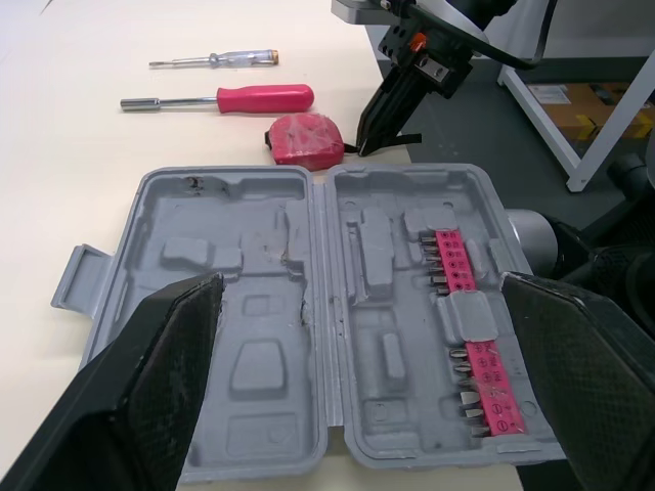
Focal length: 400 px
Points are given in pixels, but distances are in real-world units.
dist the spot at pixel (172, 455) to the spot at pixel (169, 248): 0.191 m
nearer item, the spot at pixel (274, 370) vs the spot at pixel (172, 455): the spot at pixel (172, 455)
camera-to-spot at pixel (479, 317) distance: 0.220 m
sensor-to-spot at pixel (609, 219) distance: 0.495 m
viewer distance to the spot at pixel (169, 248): 0.242 m
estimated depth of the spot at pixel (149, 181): 0.276 m
